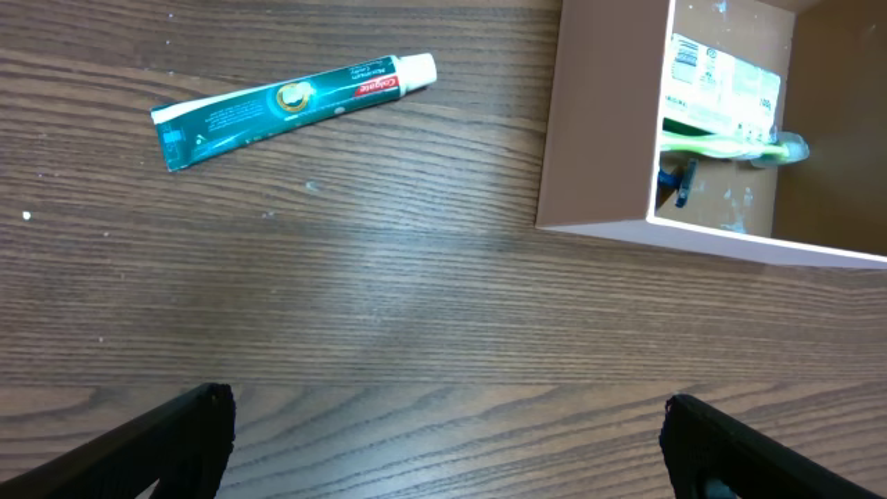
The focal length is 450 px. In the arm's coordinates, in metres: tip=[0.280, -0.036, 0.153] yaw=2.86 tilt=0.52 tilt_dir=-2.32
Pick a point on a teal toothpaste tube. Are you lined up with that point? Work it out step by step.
Teal toothpaste tube: pixel (208, 125)
Where the gripper would land: (370, 311)
Gap right in the image ≈ -0.082 m
Gap up in the image ≈ 0.096 m
Image right, in the arm's axes = (cos(yaw), sin(yaw)) = (cos(2.86), sin(2.86)) = (-0.961, 0.278)
Image up, in the arm's axes = (-sin(yaw), cos(yaw)) = (-0.278, -0.961)
Move = gap right × image right + gap up × image up = -0.082 × (-0.961, 0.278) + 0.096 × (-0.278, -0.961) = (0.052, -0.115) m
New position = tip + move = (0.280, -0.036) + (0.052, -0.115) = (0.332, -0.151) m
Length of the move = √(0.052² + (-0.115)²) = 0.126 m
Lined up (within 0.02 m)? 0.126 ≥ 0.02, so no
